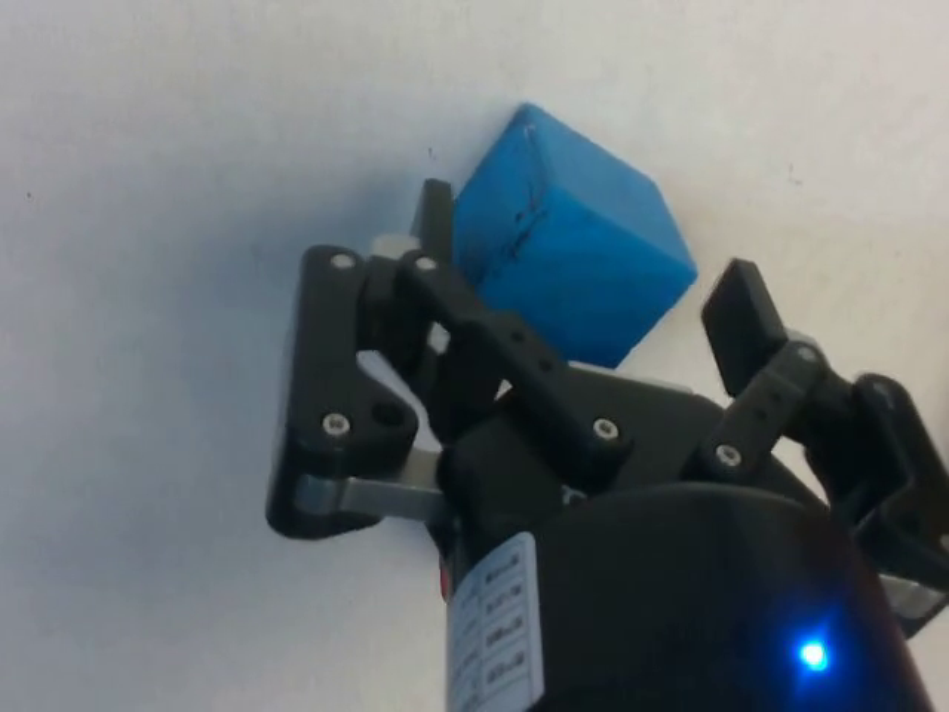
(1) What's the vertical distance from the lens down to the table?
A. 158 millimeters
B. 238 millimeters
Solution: B. 238 millimeters
